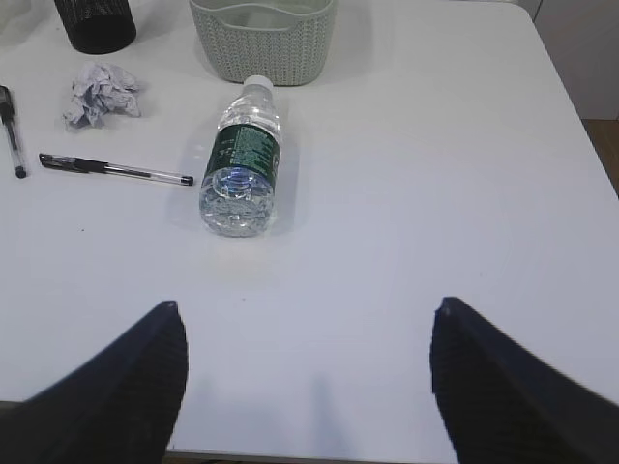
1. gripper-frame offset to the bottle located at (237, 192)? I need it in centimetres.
Left 5.0 centimetres, down 6.6 centimetres, forward 24.9 centimetres
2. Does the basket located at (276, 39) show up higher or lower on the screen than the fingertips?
Higher
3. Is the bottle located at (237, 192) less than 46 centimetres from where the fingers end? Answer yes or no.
Yes
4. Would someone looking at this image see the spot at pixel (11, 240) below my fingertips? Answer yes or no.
No
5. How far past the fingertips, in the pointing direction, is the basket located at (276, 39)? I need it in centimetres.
41.2 centimetres
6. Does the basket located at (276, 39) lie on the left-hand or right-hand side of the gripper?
Left
